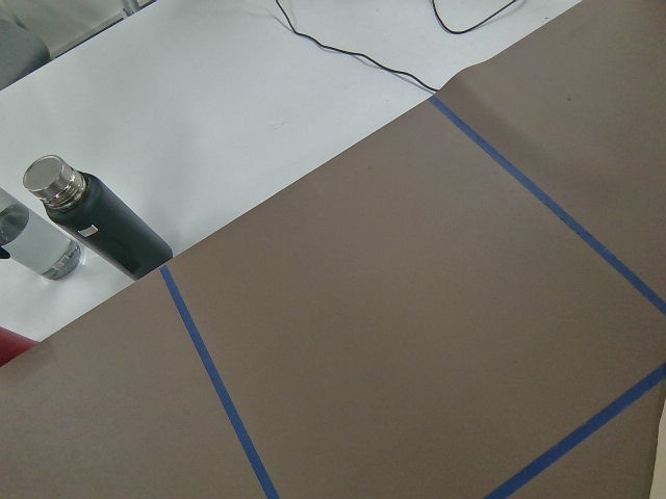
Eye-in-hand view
Comparing the point at 651,119 and the point at 570,456, the smaller distance from the camera belongs to the point at 570,456.
Given the point at 631,174 and the point at 440,49, the farther one from the lens is the point at 440,49.
From the viewpoint of this photo, the point at 411,202 is 56.0 centimetres away.
The z-distance from the camera to the point at 196,303 is 55.4 centimetres.
Straight-line distance, the point at 411,202 to the point at 274,324: 21.0 centimetres.
